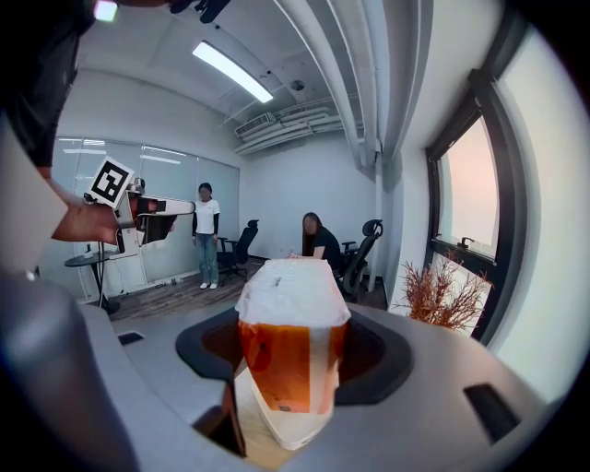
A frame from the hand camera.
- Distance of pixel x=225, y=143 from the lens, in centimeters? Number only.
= 275
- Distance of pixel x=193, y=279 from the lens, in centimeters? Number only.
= 222
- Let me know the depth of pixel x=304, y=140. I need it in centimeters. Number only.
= 262
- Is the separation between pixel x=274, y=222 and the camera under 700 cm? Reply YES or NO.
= YES
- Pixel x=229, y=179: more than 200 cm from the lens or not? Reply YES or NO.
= YES
